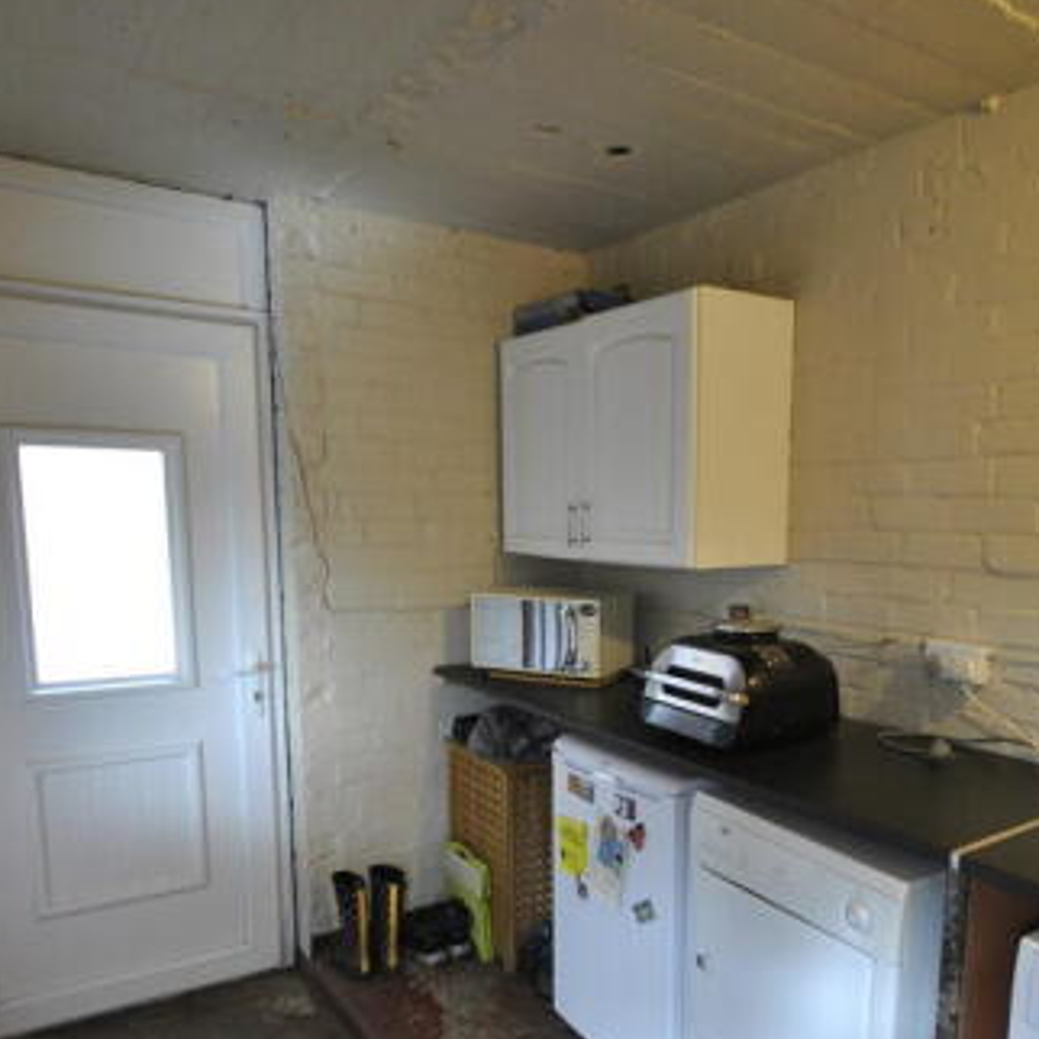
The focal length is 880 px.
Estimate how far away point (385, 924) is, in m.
2.82
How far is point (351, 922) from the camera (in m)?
2.77
